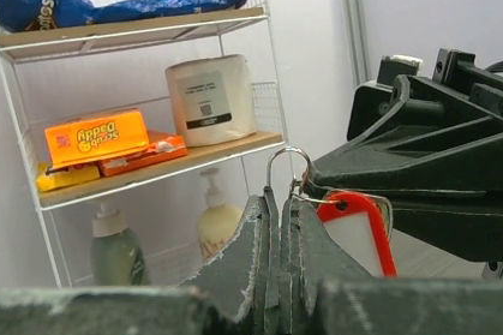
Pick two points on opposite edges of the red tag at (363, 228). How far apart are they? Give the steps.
Actual size: about 2.7 cm
Edge pixels: (327, 196), (392, 255)
Size in pixels = sqrt((392 - 327)^2 + (255 - 196)^2) = 88 px
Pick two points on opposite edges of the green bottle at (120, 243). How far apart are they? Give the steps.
Actual size: about 5.9 cm
Edge pixels: (93, 243), (138, 243)
Size in pixels = 138 - 93 = 45 px
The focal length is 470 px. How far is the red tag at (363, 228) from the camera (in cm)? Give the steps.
Depth = focal length * actual size / size in pixels = 470 * 2.7 / 88 = 14.4 cm
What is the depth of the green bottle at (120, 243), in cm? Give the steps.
Depth = focal length * actual size / size in pixels = 470 * 5.9 / 45 = 61.6 cm
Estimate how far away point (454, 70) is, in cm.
23.6
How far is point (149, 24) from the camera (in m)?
0.52
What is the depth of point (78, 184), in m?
0.53
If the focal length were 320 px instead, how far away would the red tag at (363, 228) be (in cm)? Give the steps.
Depth = focal length * actual size / size in pixels = 320 * 2.7 / 88 = 9.8 cm
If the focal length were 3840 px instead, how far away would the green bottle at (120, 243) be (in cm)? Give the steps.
Depth = focal length * actual size / size in pixels = 3840 * 5.9 / 45 = 503.5 cm
